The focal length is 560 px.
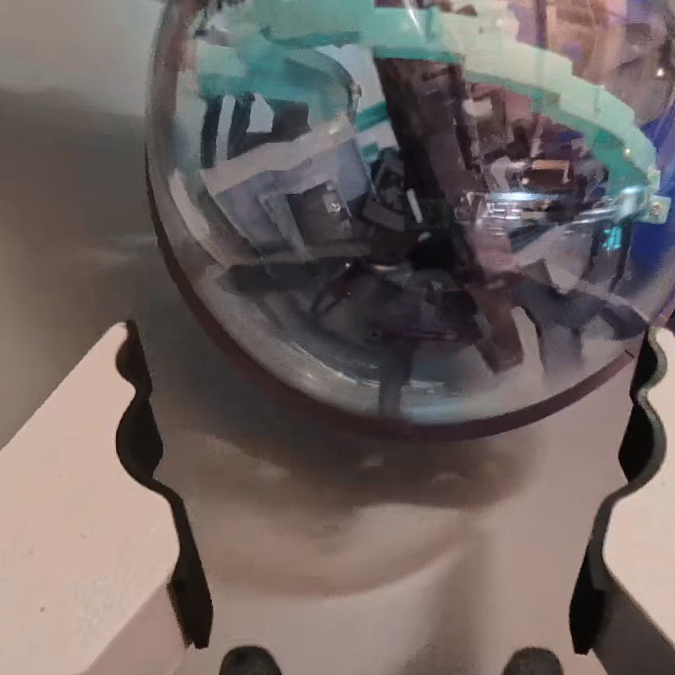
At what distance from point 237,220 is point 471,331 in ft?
0.184

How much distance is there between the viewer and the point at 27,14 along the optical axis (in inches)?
12.70

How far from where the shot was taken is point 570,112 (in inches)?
4.11

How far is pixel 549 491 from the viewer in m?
0.194

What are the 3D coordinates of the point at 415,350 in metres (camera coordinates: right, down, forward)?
(0.019, 0.003, 0.123)

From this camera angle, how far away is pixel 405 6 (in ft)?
0.337

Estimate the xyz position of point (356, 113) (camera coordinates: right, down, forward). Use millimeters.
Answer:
(5, -43, 109)

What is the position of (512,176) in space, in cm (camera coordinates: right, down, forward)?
(3.6, -3.2, 10.8)

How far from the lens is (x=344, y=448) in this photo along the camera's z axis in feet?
0.636

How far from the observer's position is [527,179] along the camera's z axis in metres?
0.108

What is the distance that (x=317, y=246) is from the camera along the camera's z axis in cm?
11.9

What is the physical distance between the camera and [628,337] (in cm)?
12.7

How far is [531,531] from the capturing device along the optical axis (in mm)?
184
